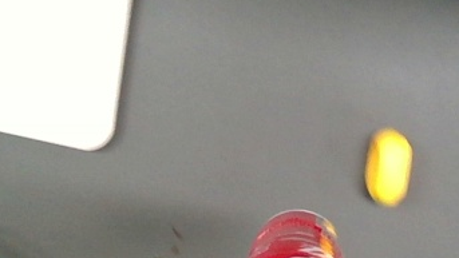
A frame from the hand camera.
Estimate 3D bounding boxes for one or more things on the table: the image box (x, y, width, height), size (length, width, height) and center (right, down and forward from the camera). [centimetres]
1. yellow oval object: [365, 128, 47, 79], [8.6, 4.7, 4.6], [18.2, 4.2, 57.6] cm

